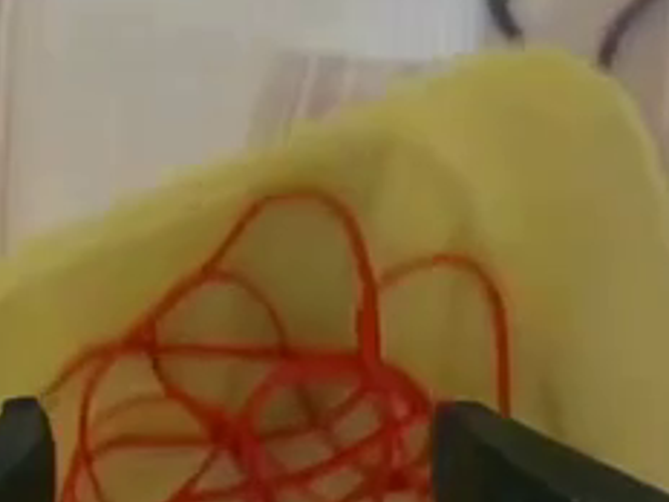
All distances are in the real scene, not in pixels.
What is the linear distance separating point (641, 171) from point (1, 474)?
0.526ft

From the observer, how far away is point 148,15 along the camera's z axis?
188 millimetres

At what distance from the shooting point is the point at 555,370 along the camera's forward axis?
20.8 centimetres

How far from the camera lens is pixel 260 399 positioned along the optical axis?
7.79 inches

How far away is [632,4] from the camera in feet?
0.666

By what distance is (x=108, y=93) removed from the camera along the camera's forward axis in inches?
7.39

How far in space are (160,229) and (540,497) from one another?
12.2 centimetres

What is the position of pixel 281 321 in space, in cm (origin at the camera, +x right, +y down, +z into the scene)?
(-1.2, 1.5, 19.8)

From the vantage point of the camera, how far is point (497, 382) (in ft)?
0.677

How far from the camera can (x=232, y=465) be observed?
0.650ft

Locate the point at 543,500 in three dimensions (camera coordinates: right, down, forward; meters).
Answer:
(0.018, 0.022, 0.085)

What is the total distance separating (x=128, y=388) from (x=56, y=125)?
5.7 cm

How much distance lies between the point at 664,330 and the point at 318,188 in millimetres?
79

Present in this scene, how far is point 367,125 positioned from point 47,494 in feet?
0.397

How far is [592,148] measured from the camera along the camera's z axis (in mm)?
205

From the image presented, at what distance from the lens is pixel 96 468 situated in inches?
7.62

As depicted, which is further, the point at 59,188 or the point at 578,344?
the point at 578,344

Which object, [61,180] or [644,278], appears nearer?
[61,180]

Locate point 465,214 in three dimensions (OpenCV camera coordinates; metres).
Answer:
(0.026, -0.007, 0.202)
